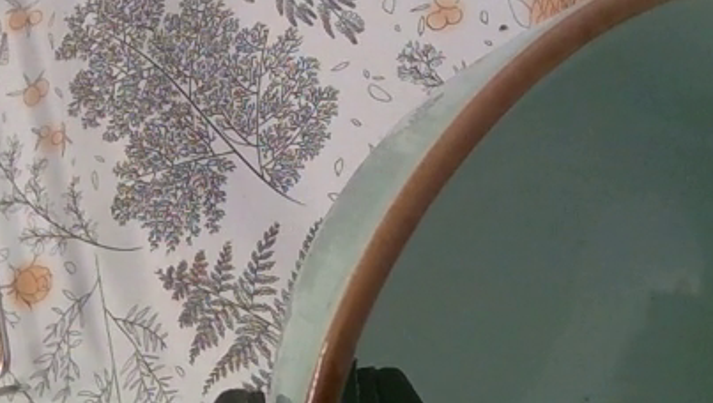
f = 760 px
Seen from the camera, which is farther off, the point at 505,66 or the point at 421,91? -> The point at 421,91
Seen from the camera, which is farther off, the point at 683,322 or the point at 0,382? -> The point at 0,382
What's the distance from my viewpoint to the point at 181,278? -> Approximately 298 millimeters
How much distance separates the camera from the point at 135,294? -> Approximately 302 millimeters
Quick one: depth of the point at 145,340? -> Approximately 295 millimeters
